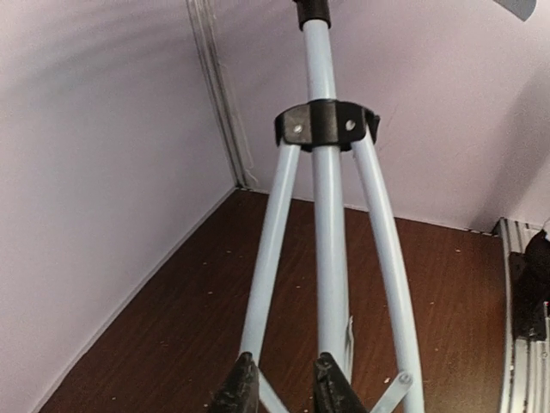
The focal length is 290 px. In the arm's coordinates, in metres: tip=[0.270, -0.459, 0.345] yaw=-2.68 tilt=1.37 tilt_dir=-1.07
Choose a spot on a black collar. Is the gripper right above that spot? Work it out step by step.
Black collar: at (327, 125)
Spot straight below the gripper: below the picture
Gap right in the picture ≈ 0.032 m
Gap up in the picture ≈ 0.119 m
Picture right, in the arm's axes = (cos(yaw), sin(yaw)) = (cos(-2.68), sin(-2.68)) = (-0.895, -0.445)
Picture up, in the arm's axes = (-sin(yaw), cos(yaw)) = (0.445, -0.895)
Move = gap right × picture right + gap up × picture up = 0.032 × (-0.895, -0.445) + 0.119 × (0.445, -0.895) = (0.024, -0.121) m
Goal = tip + move = (0.270, -0.459) + (0.024, -0.121) = (0.294, -0.580) m
Distance to move = √(0.024² + (-0.121)²) = 0.123 m
Lined up (within 0.02 m)? 0.123 ≥ 0.02, so no
